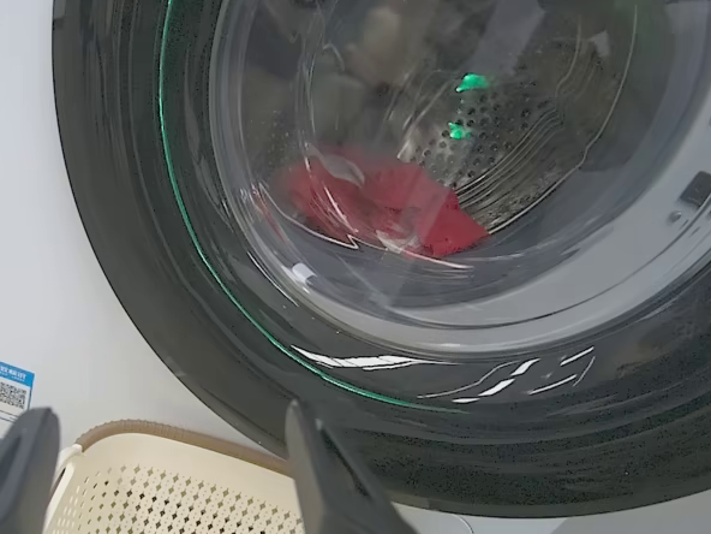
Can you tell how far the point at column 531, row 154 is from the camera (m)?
roughly 0.455 m
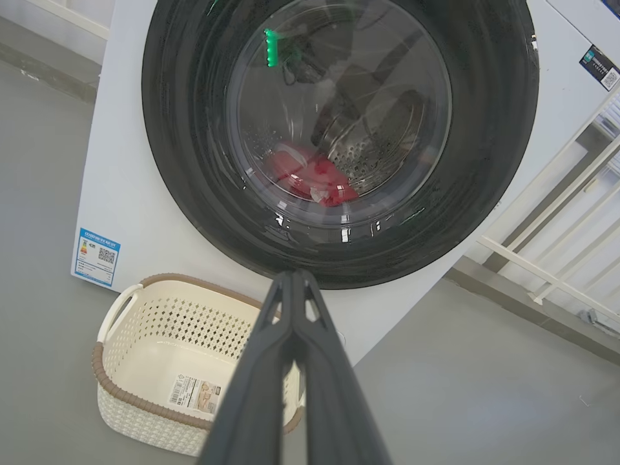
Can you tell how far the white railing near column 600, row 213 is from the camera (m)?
roughly 1.124 m
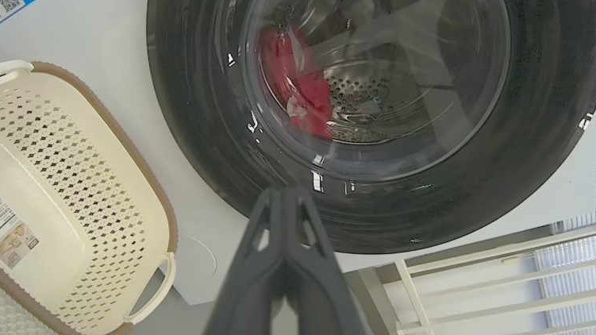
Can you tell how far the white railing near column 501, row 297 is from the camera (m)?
roughly 1.379 m
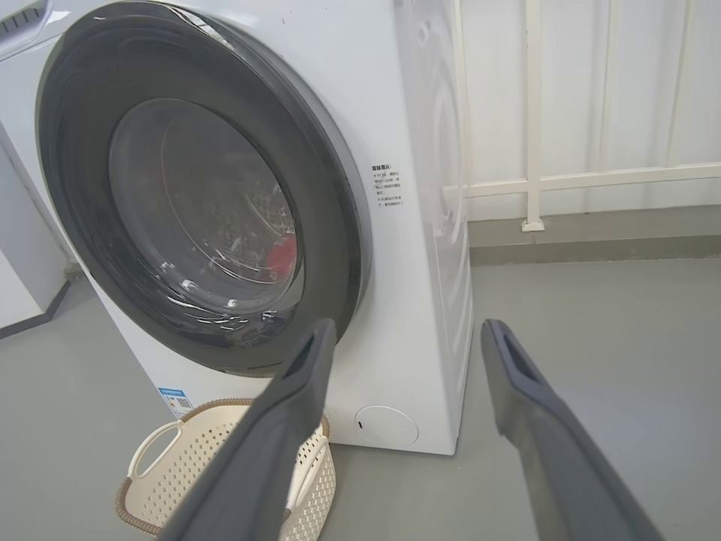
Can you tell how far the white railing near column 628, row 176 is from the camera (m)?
roughly 0.975 m
